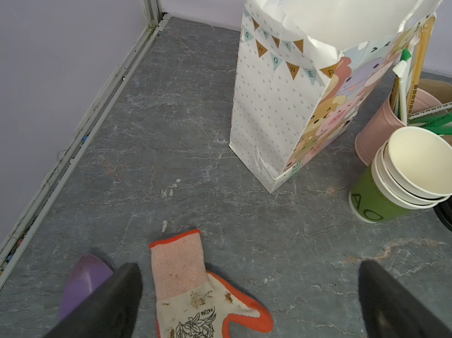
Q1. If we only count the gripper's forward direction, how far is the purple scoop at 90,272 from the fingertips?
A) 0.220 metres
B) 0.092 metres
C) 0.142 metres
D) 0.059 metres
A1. C

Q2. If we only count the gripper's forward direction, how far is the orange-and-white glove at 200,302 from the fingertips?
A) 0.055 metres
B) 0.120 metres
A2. B

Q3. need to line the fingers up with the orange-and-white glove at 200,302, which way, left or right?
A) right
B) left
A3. B

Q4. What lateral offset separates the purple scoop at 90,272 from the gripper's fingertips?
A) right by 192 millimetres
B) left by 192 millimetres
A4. B

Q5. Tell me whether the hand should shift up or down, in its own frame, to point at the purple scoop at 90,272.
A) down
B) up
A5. A

